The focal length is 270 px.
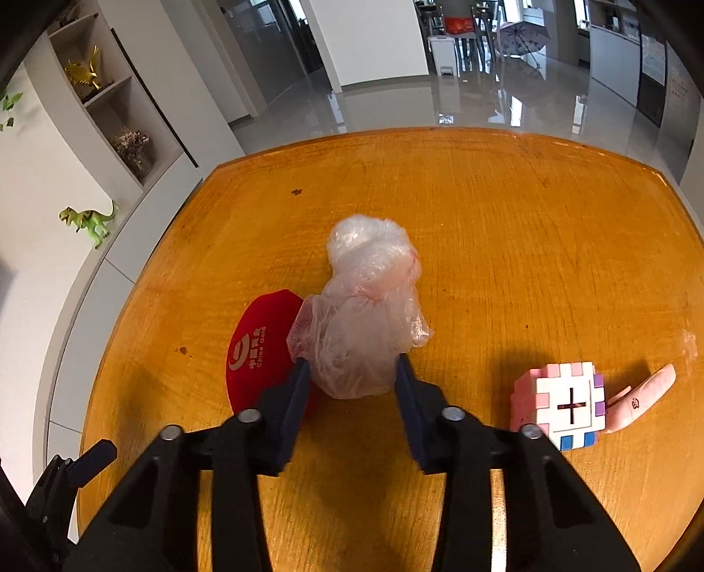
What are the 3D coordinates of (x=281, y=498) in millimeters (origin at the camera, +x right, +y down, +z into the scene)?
(-39, 112, 116)

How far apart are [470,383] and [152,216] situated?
1.220 metres

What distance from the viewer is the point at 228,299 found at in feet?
0.666

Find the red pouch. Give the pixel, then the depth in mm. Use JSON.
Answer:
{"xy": [260, 343], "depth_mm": 128}

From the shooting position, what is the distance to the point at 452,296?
6.08 inches

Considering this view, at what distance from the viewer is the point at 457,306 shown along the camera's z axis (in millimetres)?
150

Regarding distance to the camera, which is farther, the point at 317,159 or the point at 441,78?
the point at 441,78

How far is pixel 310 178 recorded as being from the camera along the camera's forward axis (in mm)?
265

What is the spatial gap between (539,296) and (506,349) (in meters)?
0.043

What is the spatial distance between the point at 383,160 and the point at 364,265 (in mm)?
185

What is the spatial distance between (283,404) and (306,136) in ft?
5.349

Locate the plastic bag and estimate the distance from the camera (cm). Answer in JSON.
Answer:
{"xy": [365, 308], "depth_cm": 10.3}

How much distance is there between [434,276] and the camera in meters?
0.164

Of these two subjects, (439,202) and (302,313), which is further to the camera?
(439,202)

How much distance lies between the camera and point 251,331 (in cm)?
13.4

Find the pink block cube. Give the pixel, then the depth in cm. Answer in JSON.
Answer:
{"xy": [563, 405], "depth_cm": 7.5}

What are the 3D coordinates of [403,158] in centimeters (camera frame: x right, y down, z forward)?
(5.2, -13.8, 24.2)

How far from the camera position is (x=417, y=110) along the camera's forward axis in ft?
4.175

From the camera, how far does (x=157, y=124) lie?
2.575ft

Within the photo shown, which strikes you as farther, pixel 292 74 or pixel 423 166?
pixel 292 74
